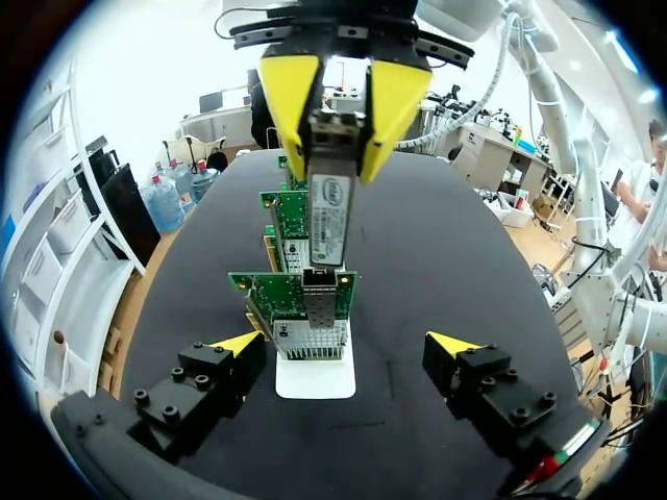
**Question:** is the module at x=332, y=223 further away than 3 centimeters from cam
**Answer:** Yes

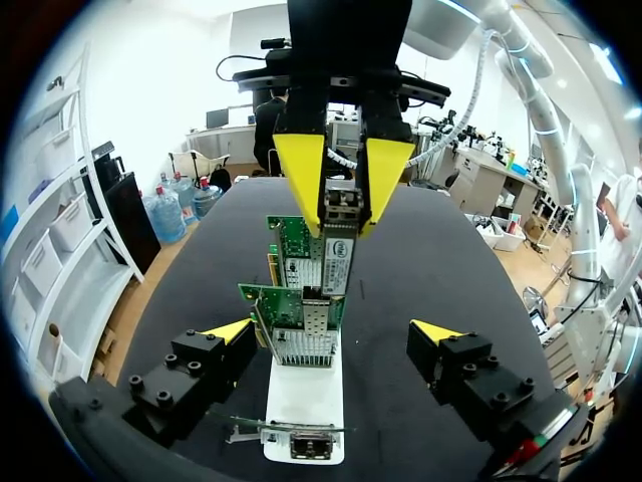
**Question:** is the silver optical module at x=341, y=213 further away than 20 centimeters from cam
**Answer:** No

